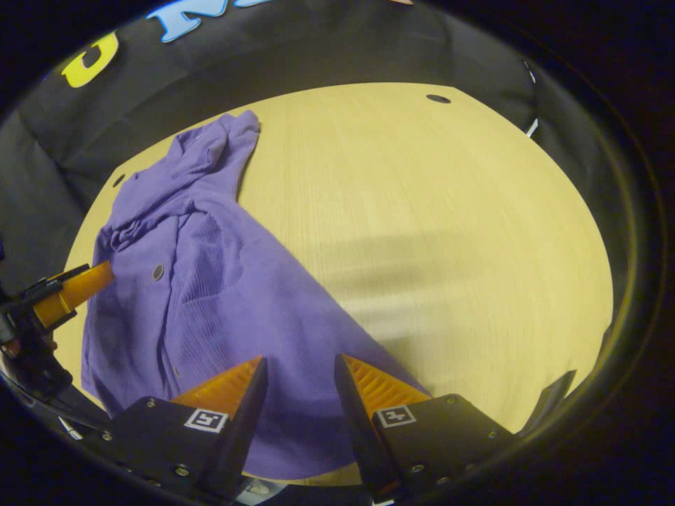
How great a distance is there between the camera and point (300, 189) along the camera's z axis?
23.7 cm

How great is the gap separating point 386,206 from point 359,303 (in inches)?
4.22

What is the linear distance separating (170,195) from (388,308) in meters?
0.293

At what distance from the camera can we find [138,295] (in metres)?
0.177

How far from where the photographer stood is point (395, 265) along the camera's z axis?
7.12 inches

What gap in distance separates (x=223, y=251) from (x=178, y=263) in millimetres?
63

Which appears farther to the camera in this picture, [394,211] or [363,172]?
[363,172]

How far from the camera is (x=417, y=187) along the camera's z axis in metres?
0.218

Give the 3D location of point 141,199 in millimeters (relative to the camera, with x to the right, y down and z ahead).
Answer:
(-275, -93, 224)

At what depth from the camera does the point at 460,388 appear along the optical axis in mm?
124

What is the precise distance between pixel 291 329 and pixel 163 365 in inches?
5.49

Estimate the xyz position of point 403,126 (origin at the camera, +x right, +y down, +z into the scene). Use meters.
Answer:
(0.110, -0.216, 0.284)

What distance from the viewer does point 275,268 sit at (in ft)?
0.553

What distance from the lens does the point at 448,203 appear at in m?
0.204

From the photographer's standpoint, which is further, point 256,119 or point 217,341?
point 256,119

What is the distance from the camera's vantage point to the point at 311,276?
0.173 meters

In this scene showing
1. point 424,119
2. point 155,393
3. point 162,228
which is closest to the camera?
point 155,393

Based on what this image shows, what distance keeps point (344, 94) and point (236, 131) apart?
0.874 feet

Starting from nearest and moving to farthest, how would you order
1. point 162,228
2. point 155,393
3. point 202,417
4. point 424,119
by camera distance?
point 202,417
point 155,393
point 162,228
point 424,119

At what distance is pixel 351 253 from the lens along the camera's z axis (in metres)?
0.191

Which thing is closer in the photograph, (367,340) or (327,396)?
(327,396)

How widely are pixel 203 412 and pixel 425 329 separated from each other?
0.501 ft

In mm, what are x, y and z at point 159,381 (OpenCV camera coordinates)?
(-157, 137, 126)
